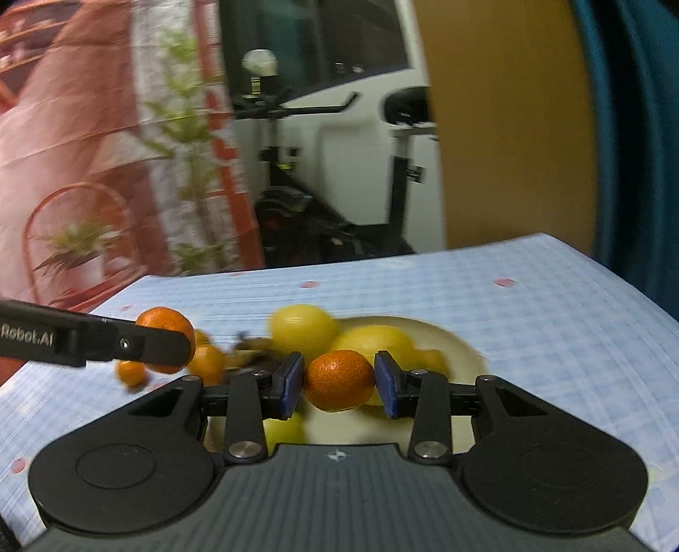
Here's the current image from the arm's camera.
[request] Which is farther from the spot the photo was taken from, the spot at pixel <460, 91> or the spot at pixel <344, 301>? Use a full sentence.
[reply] Of the two, the spot at pixel <460, 91> and the spot at pixel <344, 301>, the farther is the spot at pixel <460, 91>.
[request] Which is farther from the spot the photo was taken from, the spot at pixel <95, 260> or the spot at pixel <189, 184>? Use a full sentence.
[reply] Of the two, the spot at pixel <95, 260> and the spot at pixel <189, 184>, the farther is the spot at pixel <189, 184>.
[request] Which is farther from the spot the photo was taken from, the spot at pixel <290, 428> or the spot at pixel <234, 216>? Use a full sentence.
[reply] Of the two, the spot at pixel <290, 428> and the spot at pixel <234, 216>, the farther is the spot at pixel <234, 216>.
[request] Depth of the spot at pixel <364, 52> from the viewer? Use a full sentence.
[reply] The range from the camera to the spot at pixel <364, 52> is 1.203 meters.
